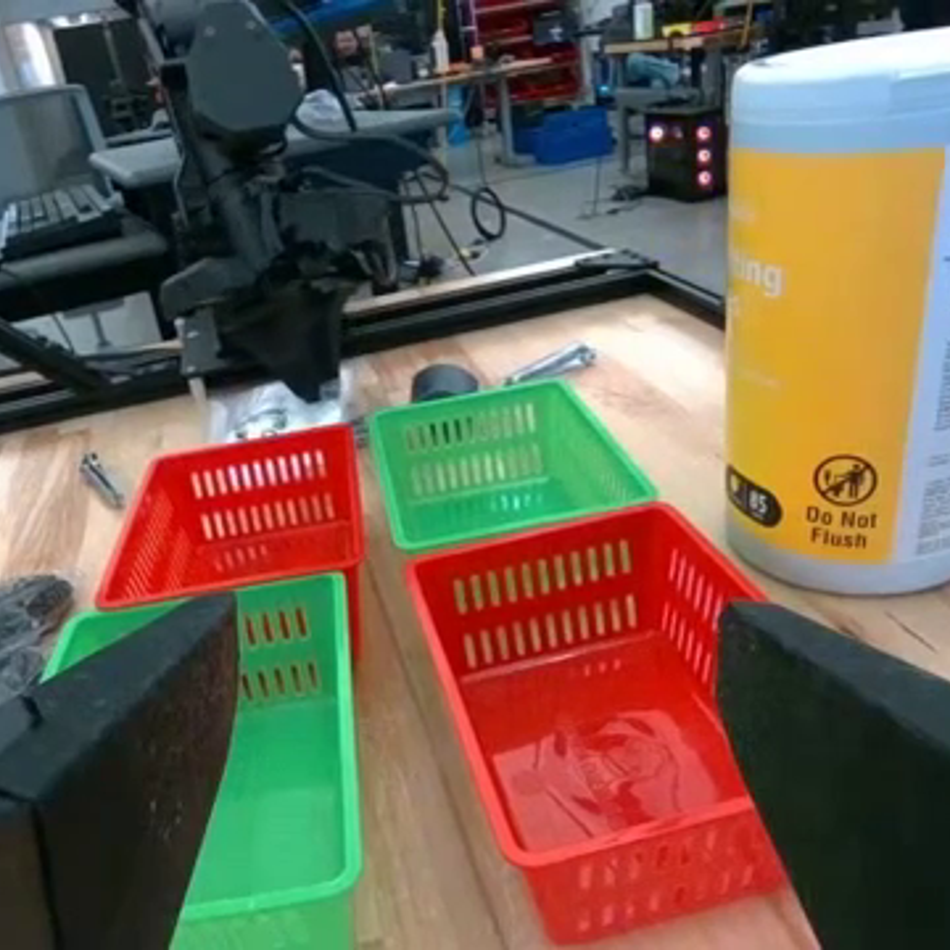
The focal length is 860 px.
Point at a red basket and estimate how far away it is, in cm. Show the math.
Pixel: (246, 510)
Endpoints: (135, 502), (362, 539)
Size in pixels = √((362 − 135)² + (539 − 502)²) = 230 px
Actual size ≈ 12.4 cm
Distance from the camera = focal length × actual size ÷ size in pixels = 860 × 12.4 ÷ 230 = 46.4 cm
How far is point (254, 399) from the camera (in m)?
0.64
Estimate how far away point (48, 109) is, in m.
3.18
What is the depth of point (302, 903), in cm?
21.4
